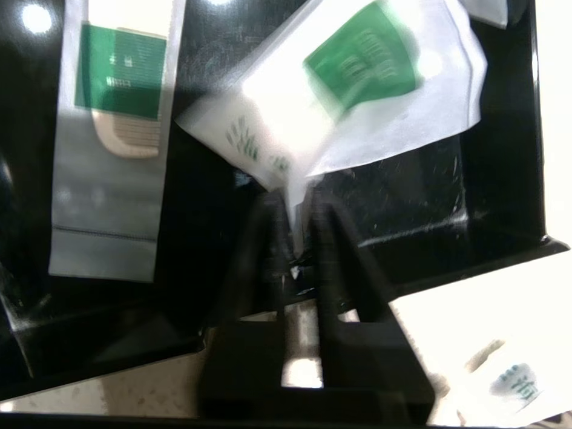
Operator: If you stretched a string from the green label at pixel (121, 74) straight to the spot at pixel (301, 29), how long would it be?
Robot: The direct distance between the green label at pixel (121, 74) and the spot at pixel (301, 29) works out to 6.7 cm.
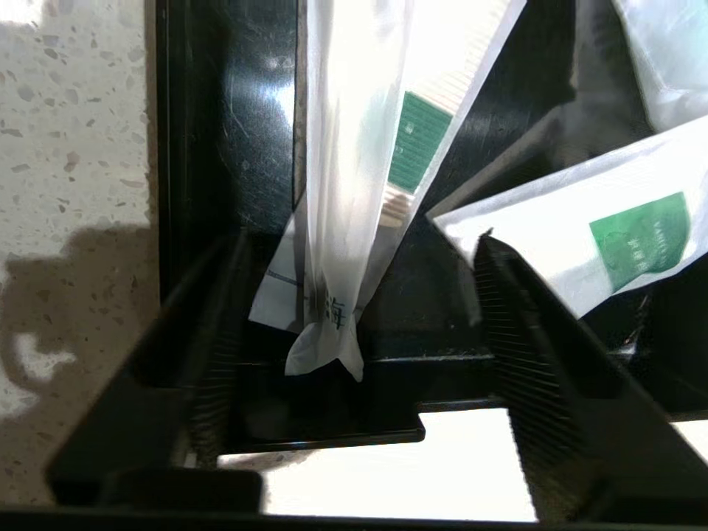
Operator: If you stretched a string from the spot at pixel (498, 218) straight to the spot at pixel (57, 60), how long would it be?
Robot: The direct distance between the spot at pixel (498, 218) and the spot at pixel (57, 60) works out to 14.7 cm.
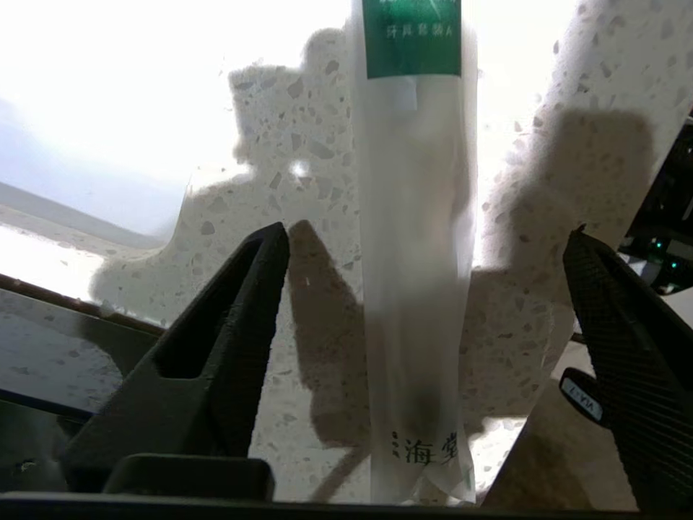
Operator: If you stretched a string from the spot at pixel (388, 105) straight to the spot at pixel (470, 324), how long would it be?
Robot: The direct distance between the spot at pixel (388, 105) and the spot at pixel (470, 324) works out to 7.2 cm.
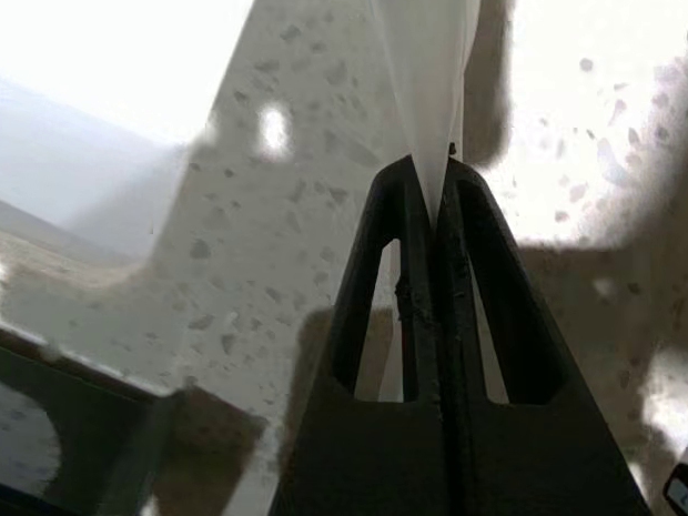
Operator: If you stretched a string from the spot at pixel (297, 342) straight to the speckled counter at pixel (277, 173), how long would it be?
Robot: The direct distance between the spot at pixel (297, 342) and the speckled counter at pixel (277, 173) works out to 3.7 cm.
